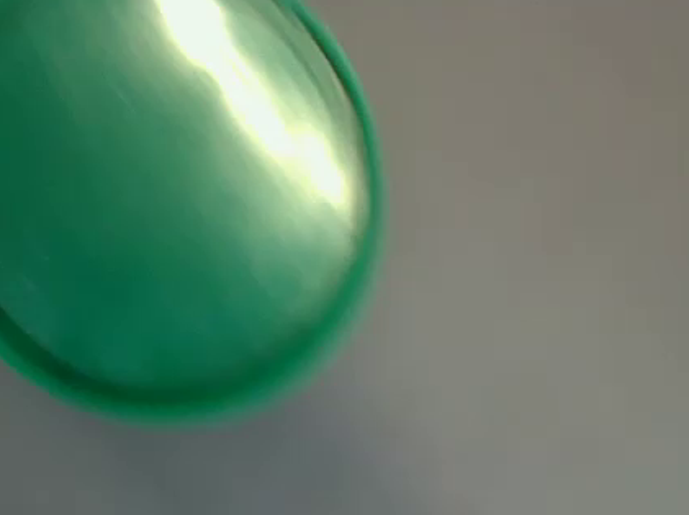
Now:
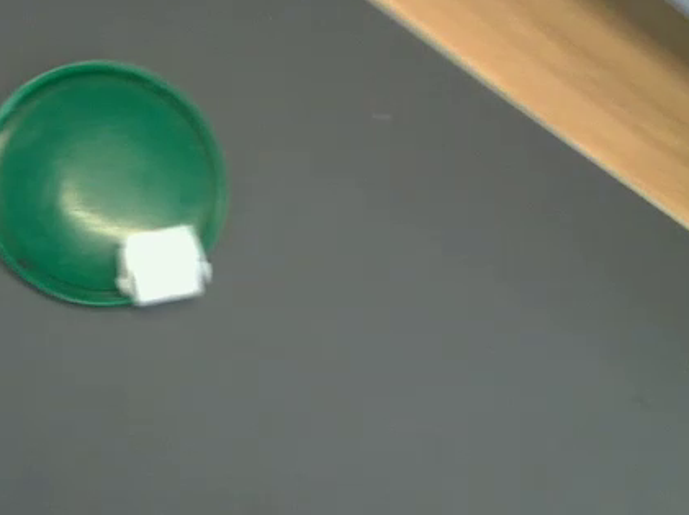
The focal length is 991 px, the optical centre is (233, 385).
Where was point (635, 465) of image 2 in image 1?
out of view
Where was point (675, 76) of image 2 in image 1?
out of view
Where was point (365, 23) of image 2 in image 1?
out of view
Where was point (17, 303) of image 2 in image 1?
out of view
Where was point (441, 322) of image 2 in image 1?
[625, 446]
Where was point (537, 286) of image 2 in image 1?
out of view
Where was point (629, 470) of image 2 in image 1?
out of view
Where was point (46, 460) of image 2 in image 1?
out of view
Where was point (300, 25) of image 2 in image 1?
out of view
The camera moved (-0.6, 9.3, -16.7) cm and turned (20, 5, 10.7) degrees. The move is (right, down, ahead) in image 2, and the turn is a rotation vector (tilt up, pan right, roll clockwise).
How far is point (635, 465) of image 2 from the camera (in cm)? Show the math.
In image 1: out of view, so can't triangulate
Depth: about 37.6 cm
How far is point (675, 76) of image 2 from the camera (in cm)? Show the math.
In image 1: out of view, so can't triangulate
Depth: about 37.4 cm
